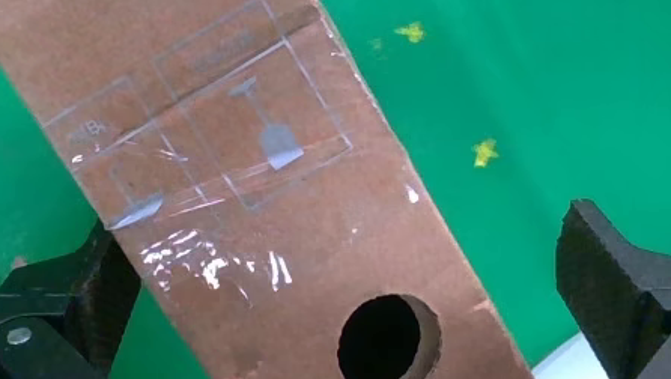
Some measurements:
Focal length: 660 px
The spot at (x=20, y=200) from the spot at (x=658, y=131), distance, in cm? 36.8 cm
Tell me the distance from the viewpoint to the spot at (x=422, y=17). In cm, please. 35.8 cm
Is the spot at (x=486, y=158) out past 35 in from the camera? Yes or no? no
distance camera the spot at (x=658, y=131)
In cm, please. 40.7 cm
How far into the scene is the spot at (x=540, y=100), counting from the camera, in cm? 38.2 cm
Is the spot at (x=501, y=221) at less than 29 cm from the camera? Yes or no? no
